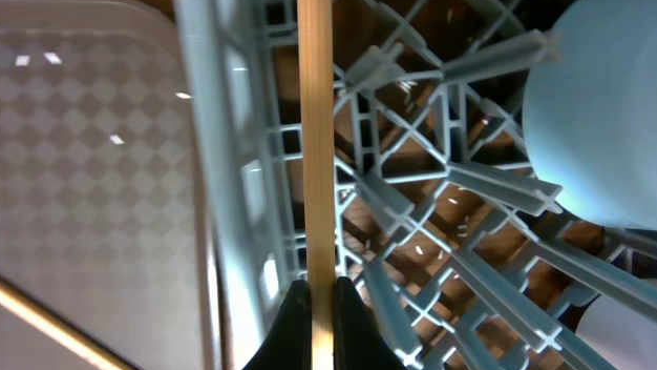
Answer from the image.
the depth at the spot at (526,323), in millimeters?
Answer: The depth is 137 millimeters.
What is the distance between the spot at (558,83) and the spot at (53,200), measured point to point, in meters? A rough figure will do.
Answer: Just about 0.27 meters.
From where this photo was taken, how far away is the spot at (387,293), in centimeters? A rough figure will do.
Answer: Depth: 17 centimeters.
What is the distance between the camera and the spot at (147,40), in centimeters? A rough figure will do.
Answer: Its depth is about 18 centimeters.
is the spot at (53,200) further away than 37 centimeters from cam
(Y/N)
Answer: N
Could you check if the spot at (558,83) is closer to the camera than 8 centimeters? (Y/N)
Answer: N
